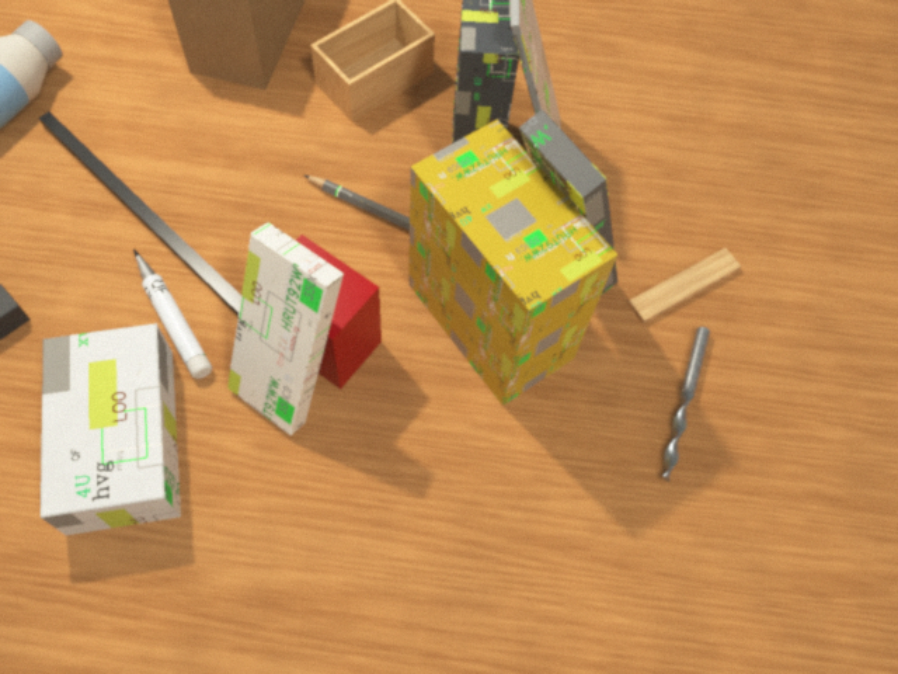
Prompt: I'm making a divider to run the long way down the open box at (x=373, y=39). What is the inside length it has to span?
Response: 0.07 m

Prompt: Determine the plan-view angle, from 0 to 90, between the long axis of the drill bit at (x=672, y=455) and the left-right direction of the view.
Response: 70°

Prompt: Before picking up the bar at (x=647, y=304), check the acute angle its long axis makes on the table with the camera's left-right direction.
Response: 31°

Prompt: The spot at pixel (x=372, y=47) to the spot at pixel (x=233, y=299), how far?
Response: 0.22 m

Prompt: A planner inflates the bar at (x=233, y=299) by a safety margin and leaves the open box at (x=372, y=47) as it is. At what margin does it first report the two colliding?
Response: 0.14 m

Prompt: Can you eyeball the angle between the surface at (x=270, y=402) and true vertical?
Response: 22°

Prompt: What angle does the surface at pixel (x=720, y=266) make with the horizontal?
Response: 1°

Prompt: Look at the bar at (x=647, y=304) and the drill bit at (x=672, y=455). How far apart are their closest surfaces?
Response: 0.02 m

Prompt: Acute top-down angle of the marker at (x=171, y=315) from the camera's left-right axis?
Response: 58°

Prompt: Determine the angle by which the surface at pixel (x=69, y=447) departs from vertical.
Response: 90°

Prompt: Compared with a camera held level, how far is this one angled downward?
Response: 64°

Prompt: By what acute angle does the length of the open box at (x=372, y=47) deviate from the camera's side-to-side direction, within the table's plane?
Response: 40°

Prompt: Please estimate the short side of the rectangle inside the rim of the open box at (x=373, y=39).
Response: 0.04 m

